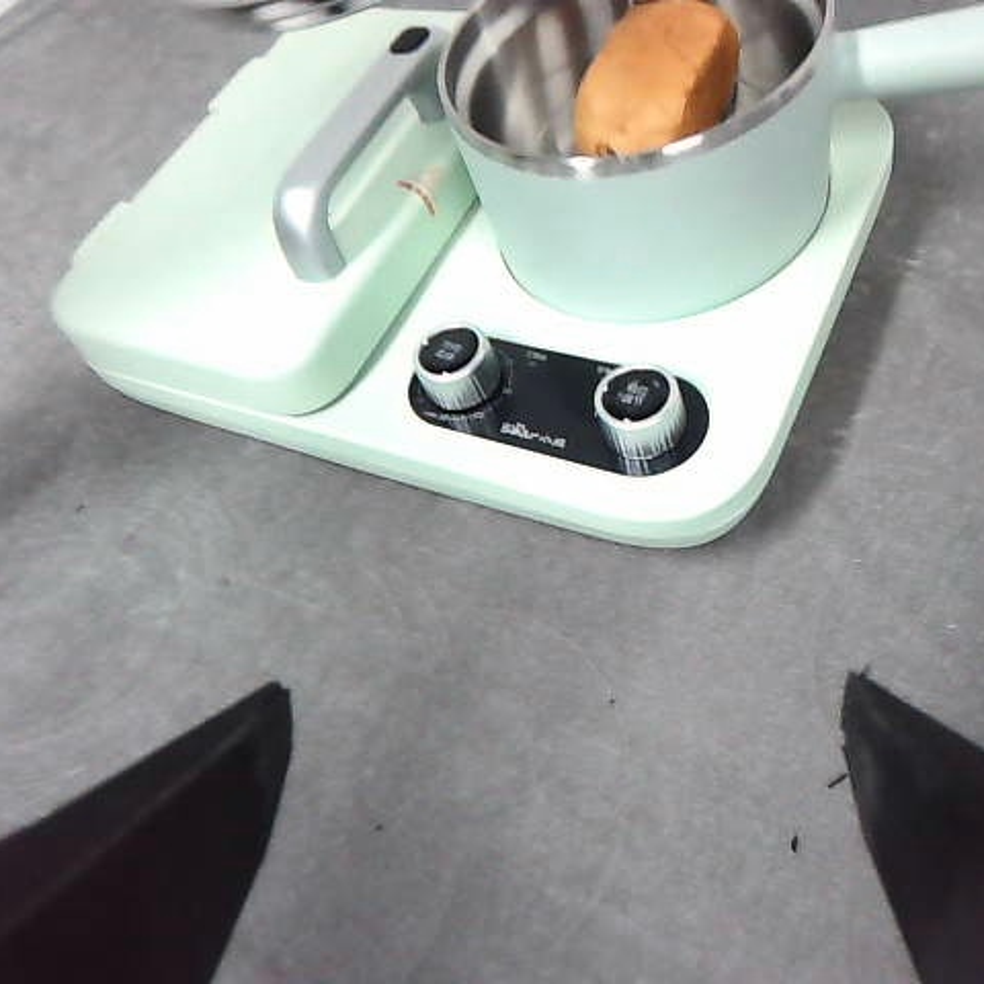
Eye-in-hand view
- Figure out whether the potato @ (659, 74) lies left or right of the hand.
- Right
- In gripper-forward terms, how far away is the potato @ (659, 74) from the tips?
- ~28.5 centimetres
